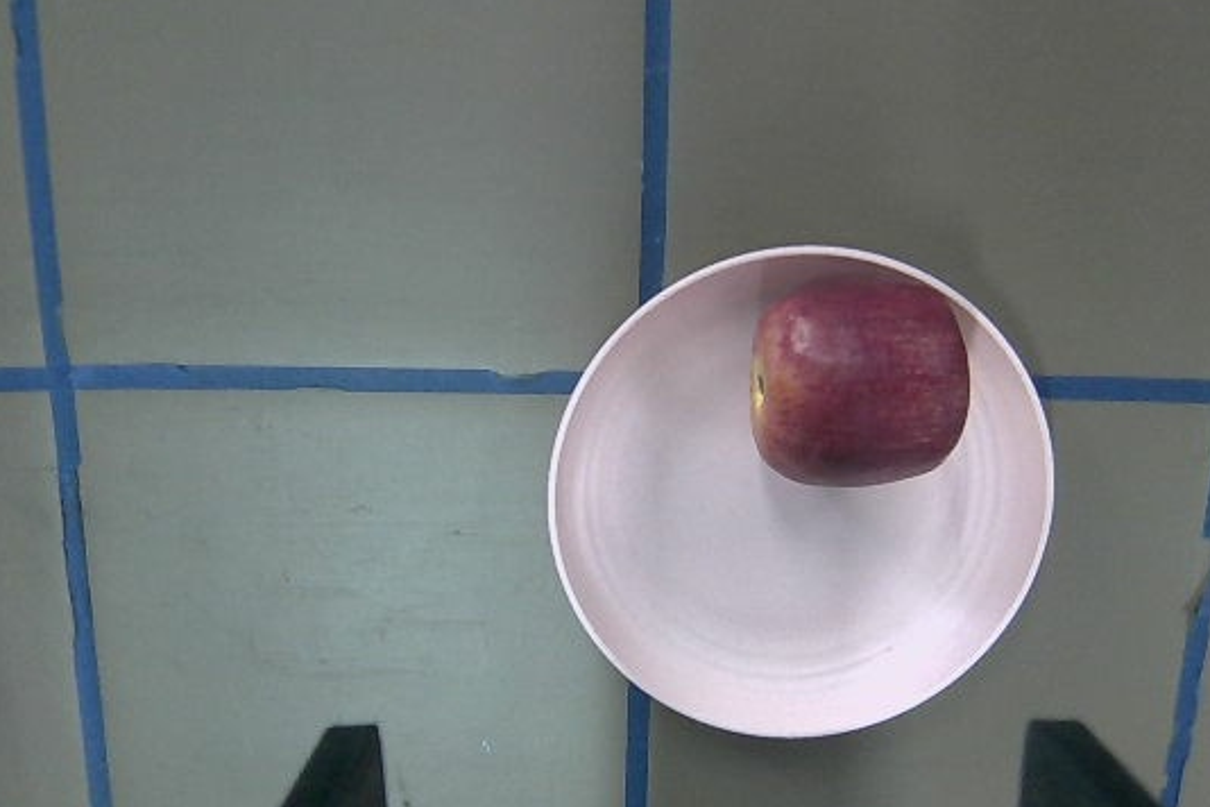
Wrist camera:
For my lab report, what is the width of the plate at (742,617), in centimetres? 20 centimetres.
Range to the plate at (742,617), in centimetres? 44 centimetres.
